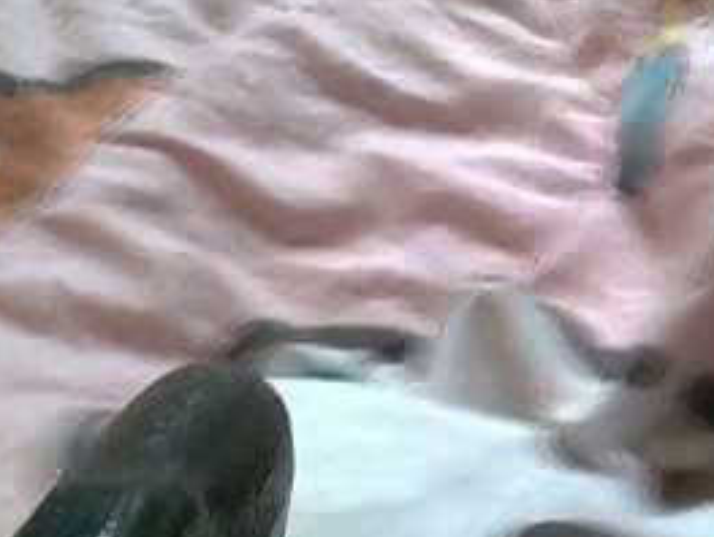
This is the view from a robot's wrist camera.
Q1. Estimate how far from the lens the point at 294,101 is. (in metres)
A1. 0.338 m

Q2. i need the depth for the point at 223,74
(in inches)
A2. 13.5 in

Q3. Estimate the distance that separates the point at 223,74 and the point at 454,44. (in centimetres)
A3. 7.2 cm

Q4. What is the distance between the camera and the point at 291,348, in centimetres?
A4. 28.2 cm

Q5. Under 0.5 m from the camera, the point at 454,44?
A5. Yep

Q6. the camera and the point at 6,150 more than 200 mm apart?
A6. Yep

